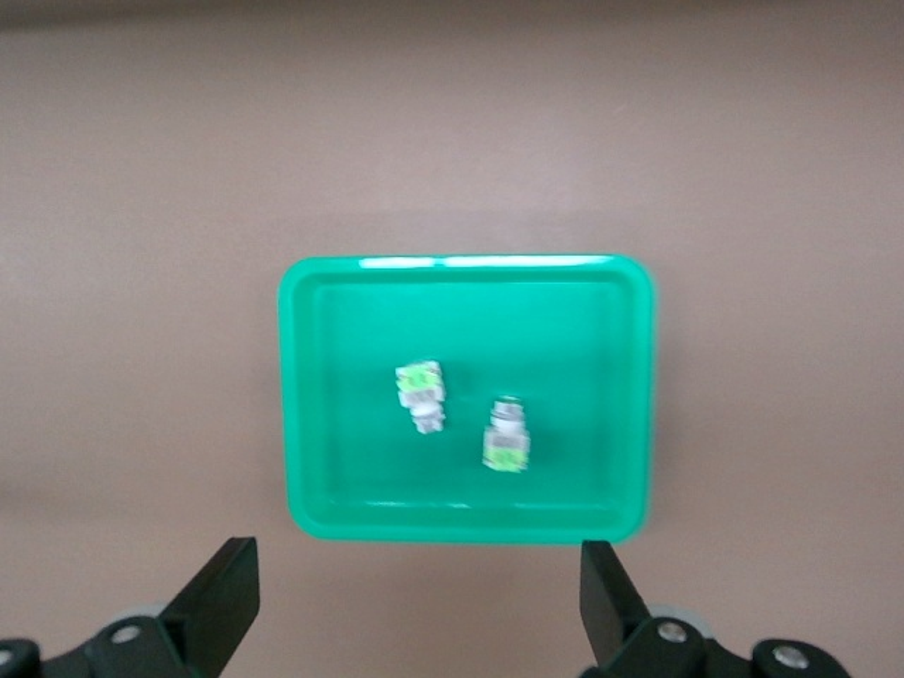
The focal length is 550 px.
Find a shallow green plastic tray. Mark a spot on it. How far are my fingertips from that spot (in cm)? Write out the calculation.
Where the fingertips would meet: pixel (421, 552), depth ≈ 16.4 cm
Shallow green plastic tray: pixel (318, 424), depth ≈ 52.2 cm
Ahead = object depth − fingertip depth = 52.2 − 16.4 = 35.8 cm
Right of the fingertips ≈ -12.1 cm
Down from the fingertips ≈ 1.3 cm
Total distance = √(ahead² + right² + down²) = √(35.8² + (-12.1)² + 1.3²) = 37.8 cm
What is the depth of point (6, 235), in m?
0.52
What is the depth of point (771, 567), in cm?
52.6
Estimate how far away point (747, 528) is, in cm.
52.3
